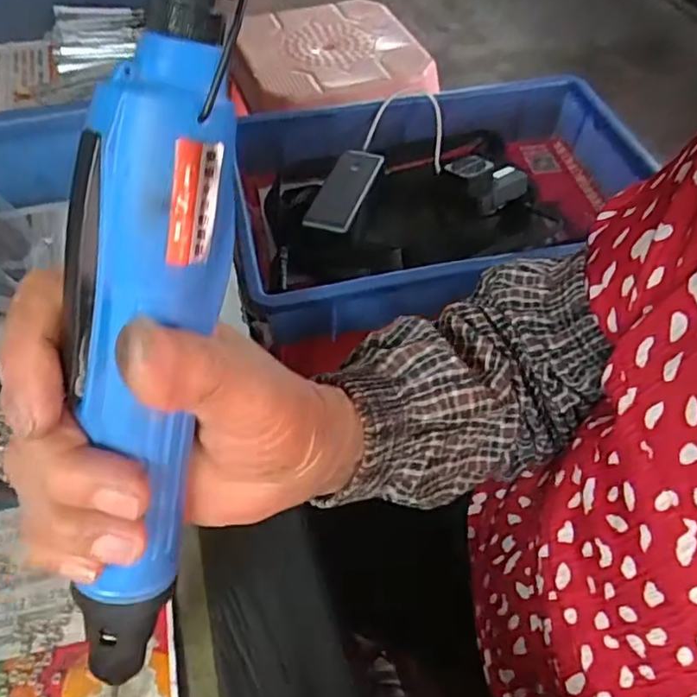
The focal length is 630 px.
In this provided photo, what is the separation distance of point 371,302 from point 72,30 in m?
0.39

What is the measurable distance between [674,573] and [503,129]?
0.65 meters

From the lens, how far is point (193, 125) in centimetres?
14.6

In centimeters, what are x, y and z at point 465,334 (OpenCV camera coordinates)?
(6.1, -0.7, 32.7)

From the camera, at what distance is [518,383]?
31.9 cm

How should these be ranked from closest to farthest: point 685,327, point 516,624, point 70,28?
point 685,327 → point 516,624 → point 70,28

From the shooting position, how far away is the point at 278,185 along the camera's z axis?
2.376 ft

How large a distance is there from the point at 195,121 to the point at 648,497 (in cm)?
21.1

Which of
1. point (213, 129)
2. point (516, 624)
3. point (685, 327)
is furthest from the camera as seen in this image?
point (516, 624)

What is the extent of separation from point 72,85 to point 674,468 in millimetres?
577

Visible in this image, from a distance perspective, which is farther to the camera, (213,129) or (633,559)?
(633,559)

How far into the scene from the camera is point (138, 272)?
0.16 m

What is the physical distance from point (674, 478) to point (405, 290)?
0.35 m

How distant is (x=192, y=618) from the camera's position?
0.27m

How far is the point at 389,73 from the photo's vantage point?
981 mm

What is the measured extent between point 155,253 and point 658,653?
0.24 m

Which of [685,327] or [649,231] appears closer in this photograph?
[685,327]

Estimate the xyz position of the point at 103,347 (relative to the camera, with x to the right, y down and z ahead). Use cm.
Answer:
(-6.4, 0.0, 16.3)

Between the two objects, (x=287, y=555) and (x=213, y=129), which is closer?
(x=213, y=129)

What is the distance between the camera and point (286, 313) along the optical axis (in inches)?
21.05

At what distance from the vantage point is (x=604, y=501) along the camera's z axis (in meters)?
0.27

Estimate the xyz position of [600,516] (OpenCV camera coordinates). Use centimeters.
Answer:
(10.9, 7.3, 27.0)

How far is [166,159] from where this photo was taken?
5.75 inches
